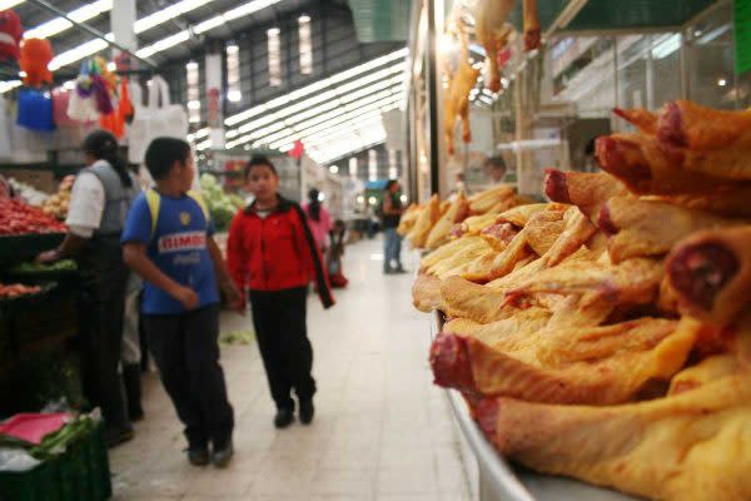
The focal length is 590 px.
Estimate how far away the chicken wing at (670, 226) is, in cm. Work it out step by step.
Opposite edges: (606, 239), (745, 221)
Real size ≈ 18.7 cm
Size in the image = √((745 - 606)² + (239 - 221)²) = 140 px
Distance from the camera = focal length × real size / size in the image = 590 × 18.7 / 140 = 78.8 cm
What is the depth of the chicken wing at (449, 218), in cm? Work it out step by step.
Opposite edges: (465, 194), (427, 251)
Real size ≈ 34.2 cm
Size in the image = √((465 - 427)² + (251 - 194)²) = 69 px
Distance from the camera = focal length × real size / size in the image = 590 × 34.2 / 69 = 292.4 cm
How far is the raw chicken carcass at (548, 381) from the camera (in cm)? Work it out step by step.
Opposite edges: (430, 364), (689, 355)
Real size ≈ 33.0 cm
Size in the image = √((689 - 430)² + (364 - 355)²) = 259 px
Distance from the camera = focal length × real size / size in the image = 590 × 33.0 / 259 = 75.2 cm
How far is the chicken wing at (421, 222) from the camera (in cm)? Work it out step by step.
Opposite edges: (438, 195), (412, 247)
Real size ≈ 34.0 cm
Size in the image = √((438 - 412)² + (247 - 195)²) = 58 px
Distance from the camera = focal length × real size / size in the image = 590 × 34.0 / 58 = 345.9 cm
